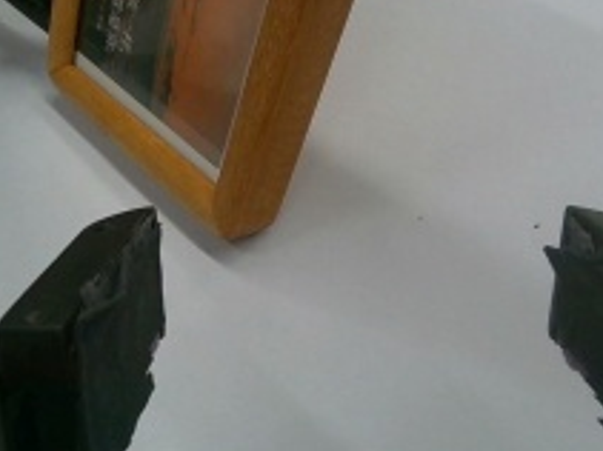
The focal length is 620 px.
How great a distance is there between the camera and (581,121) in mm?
242

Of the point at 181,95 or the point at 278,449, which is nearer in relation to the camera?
the point at 278,449

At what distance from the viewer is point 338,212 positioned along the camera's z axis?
21.5 cm

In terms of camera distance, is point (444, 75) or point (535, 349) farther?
point (444, 75)

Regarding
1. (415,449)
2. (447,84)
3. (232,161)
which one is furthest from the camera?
(447,84)

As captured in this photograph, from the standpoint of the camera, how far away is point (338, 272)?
19.9cm

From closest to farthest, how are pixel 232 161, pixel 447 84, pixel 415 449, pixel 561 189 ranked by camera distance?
pixel 415 449
pixel 232 161
pixel 561 189
pixel 447 84

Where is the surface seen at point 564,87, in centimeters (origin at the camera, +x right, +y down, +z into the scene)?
(10.9, -5.8, 25.6)

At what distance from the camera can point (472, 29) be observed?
28.3cm

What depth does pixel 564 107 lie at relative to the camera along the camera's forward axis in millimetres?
248

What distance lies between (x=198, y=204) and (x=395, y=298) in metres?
0.069

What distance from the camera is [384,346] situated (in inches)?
7.15

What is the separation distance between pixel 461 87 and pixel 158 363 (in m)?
0.165

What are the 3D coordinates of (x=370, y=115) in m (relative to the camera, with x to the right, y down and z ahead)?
(0.027, -0.044, 0.246)

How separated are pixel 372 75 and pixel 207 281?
0.396 feet

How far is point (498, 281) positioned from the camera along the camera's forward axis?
0.640ft

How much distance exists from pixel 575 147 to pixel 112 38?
175mm

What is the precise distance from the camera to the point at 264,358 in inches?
7.11

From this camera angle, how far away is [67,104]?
0.258 meters

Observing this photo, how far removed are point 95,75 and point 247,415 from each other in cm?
13.8

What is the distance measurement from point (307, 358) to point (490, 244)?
0.073 meters

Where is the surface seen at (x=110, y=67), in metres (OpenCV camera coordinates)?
(-0.069, -0.057, 0.223)

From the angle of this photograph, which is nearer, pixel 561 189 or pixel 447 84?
pixel 561 189
